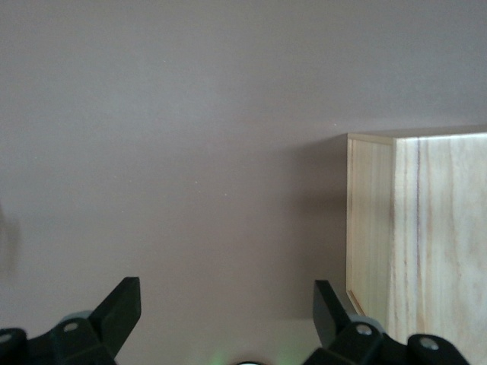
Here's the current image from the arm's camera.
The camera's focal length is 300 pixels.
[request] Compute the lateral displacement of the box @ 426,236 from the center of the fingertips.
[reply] Right 25.4 centimeters
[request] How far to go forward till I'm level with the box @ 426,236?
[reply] About 23.1 centimeters
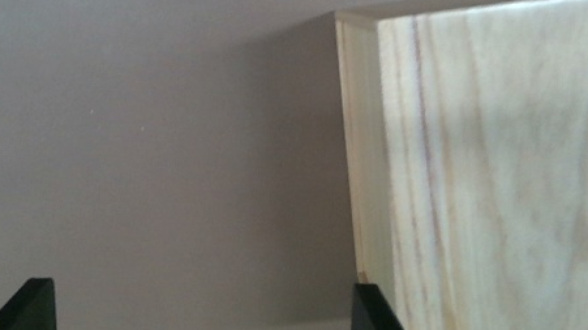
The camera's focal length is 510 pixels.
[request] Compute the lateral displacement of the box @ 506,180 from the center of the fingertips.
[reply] Right 23.1 centimeters
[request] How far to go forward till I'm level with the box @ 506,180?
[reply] About 24.8 centimeters
